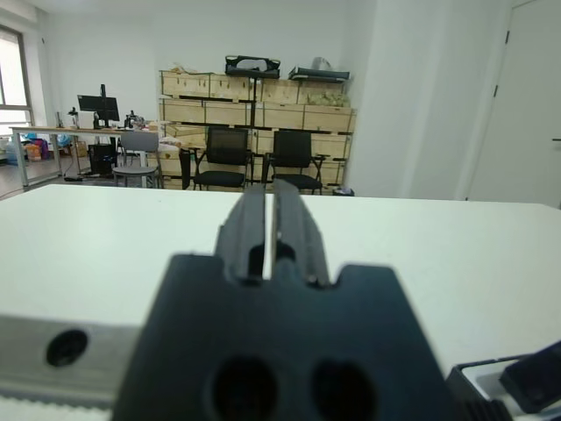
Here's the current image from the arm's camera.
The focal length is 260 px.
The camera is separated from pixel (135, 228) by 424 millimetres.
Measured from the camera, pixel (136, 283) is 282 millimetres away.
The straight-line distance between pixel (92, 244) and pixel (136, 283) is 133 millimetres.
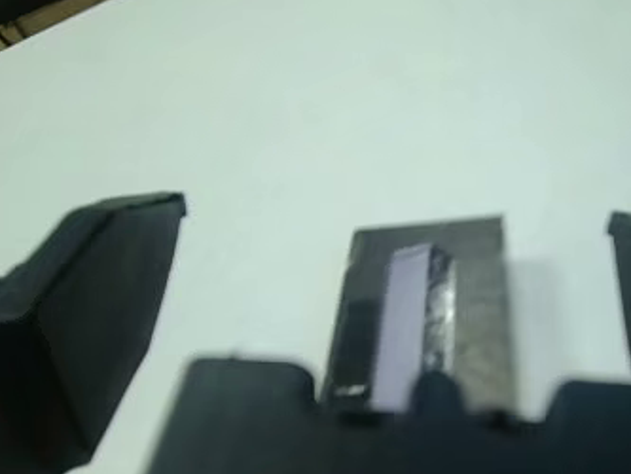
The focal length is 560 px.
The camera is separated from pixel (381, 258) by 193 millimetres.
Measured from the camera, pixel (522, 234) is 210 millimetres away.
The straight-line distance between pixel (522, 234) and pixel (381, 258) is 61 millimetres.
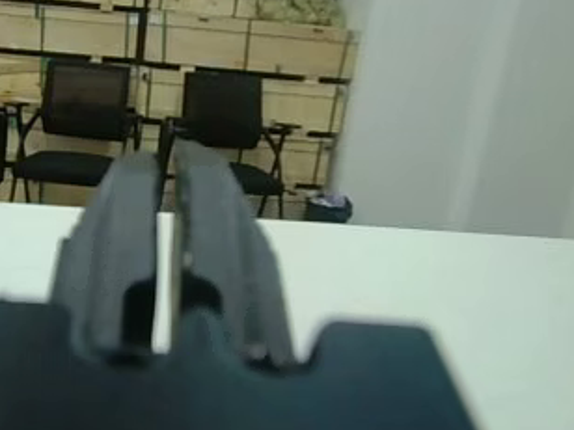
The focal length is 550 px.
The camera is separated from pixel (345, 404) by 58 millimetres.
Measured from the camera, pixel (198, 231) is 83 millimetres away.
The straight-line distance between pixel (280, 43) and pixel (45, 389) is 2837 millimetres.
